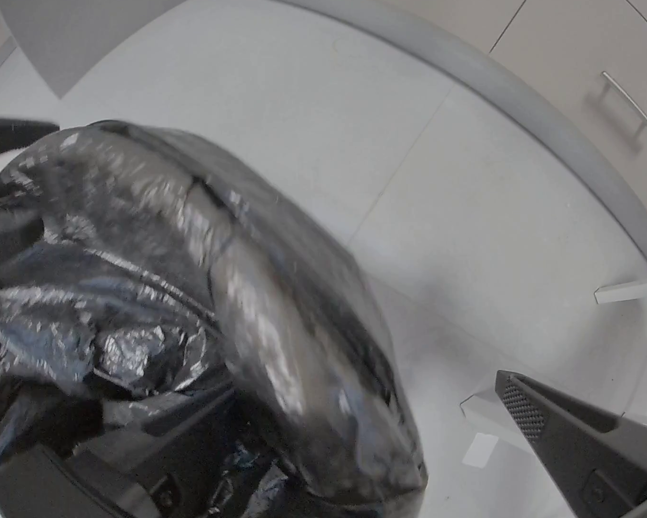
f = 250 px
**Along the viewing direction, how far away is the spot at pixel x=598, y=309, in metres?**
Close to 0.291 metres.

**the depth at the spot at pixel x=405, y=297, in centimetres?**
Somewhere near 29.9 centimetres.

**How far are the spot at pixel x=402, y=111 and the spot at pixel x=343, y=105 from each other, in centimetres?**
approx 10.2 centimetres

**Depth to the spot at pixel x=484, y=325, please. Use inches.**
I'd estimate 11.4 inches.

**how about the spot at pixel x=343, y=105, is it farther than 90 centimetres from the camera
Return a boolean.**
false

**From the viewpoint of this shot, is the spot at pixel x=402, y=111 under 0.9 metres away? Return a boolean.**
true

